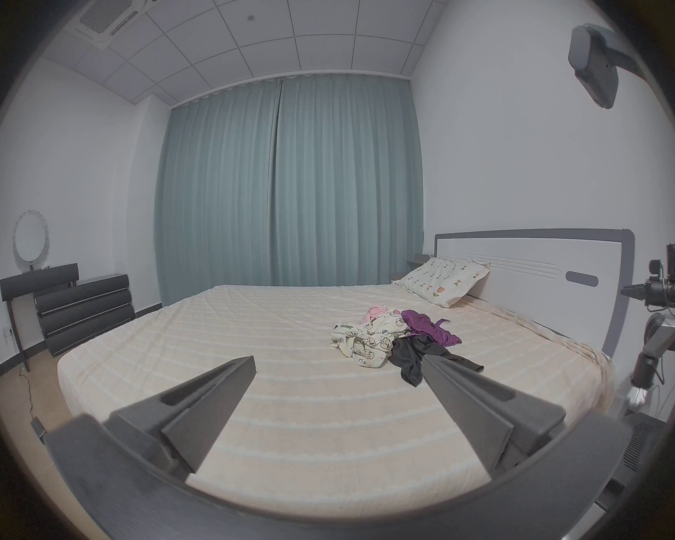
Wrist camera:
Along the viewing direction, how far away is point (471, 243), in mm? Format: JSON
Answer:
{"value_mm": 1060}
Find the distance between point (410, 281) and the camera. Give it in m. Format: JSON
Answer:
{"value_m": 1.396}
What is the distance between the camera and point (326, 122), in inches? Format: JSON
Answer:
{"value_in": 65.7}
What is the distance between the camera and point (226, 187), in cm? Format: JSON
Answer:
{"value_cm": 173.6}
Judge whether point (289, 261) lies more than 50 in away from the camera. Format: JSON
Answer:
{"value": true}
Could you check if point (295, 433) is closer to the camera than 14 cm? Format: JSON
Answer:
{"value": false}
